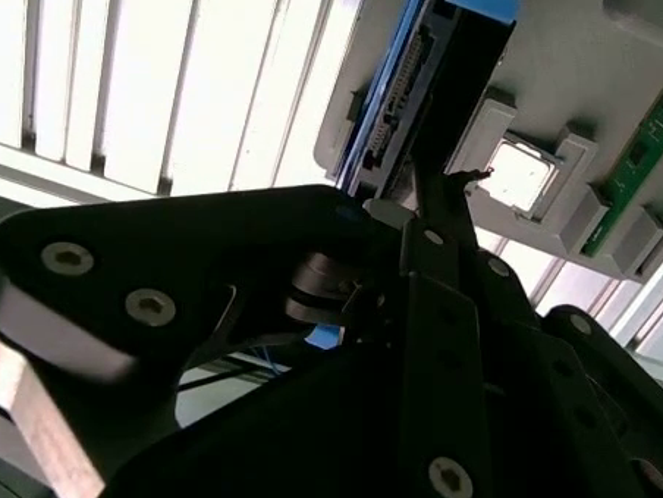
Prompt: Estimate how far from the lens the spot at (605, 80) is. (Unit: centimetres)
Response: 27.8

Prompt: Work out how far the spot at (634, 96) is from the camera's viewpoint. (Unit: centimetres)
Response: 28.0

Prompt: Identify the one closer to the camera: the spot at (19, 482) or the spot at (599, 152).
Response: spot at (599, 152)

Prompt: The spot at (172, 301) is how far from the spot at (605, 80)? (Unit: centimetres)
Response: 26.9

